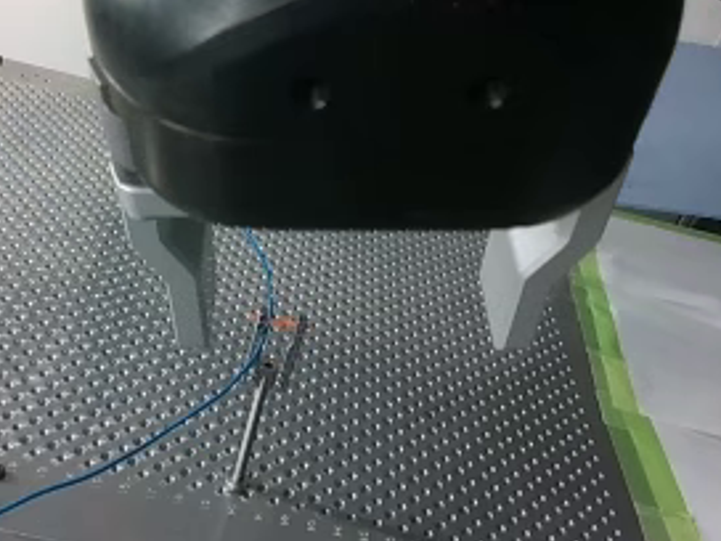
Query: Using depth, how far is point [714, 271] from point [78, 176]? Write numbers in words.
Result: Eighty-two centimetres.
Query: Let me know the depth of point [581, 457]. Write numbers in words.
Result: Seventy-three centimetres.
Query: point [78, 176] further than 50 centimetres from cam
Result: Yes.
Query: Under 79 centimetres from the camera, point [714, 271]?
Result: No.
